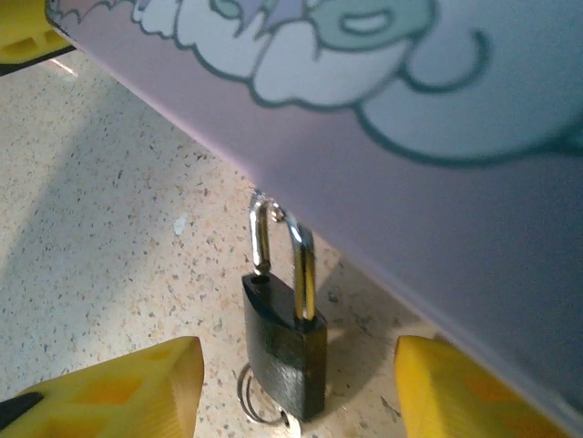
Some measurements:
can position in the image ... Not in the image
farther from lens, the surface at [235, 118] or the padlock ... The padlock
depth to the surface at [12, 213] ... 10 inches
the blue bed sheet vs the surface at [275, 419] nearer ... Not in the image
